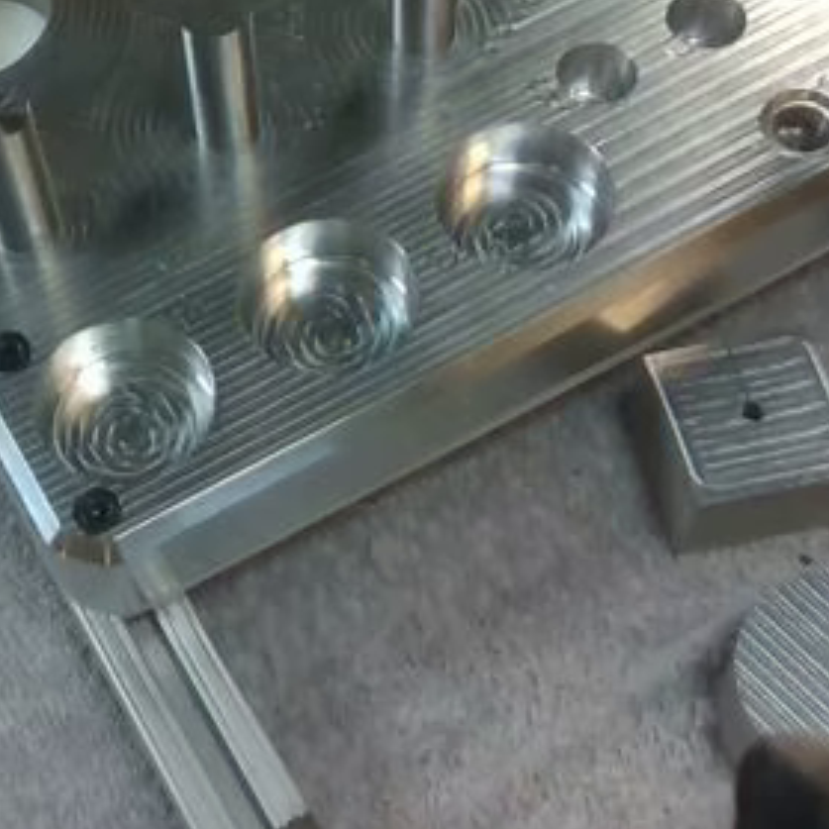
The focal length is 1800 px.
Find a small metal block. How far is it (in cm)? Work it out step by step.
Location: (747, 447)
Edge pixels: (732, 348), (766, 535)
Apparent span = √((766 − 732)² + (535 − 348)²) = 190 px
Actual span ≈ 4.4 cm
Distance = focal length × actual span ÷ apparent span = 1800 × 4.4 ÷ 190 = 41.7 cm
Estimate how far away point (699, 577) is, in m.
0.425
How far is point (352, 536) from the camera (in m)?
0.440
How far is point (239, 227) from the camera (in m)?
0.420
